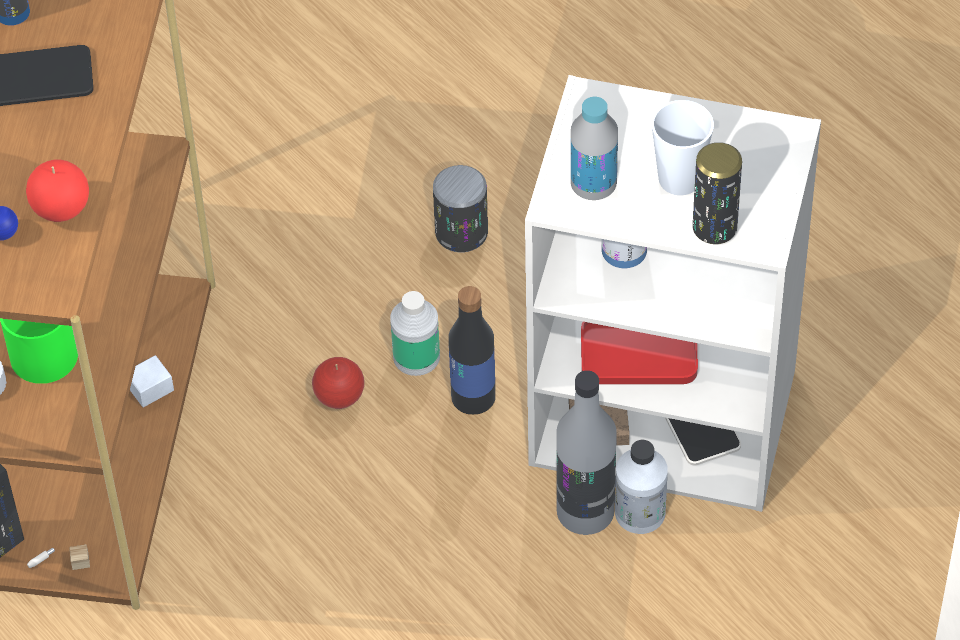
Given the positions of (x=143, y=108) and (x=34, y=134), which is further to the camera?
(x=143, y=108)

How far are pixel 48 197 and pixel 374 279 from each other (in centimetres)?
86.0

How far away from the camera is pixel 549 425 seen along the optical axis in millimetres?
4262

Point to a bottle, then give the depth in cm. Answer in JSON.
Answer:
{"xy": [471, 356], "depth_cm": 417.4}

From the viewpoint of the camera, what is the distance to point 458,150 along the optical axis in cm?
454.9

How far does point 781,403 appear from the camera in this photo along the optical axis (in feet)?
13.644

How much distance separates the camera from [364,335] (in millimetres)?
4364

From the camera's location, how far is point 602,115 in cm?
371.0

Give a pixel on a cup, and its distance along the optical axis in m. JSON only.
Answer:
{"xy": [680, 143], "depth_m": 3.819}

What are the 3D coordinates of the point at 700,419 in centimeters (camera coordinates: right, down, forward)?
(28.0, 12.6, 405.1)

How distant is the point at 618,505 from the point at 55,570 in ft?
2.410

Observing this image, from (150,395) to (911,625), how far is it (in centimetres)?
105.1

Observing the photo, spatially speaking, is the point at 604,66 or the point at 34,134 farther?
the point at 604,66

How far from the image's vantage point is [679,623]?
409.1 cm

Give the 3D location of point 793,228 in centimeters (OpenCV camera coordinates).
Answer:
(37.1, -10.8, 378.4)

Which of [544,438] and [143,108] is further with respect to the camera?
[143,108]

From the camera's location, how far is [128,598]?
4.112 metres

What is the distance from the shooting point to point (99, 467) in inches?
151.93

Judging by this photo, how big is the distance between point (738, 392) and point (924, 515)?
0.317 m
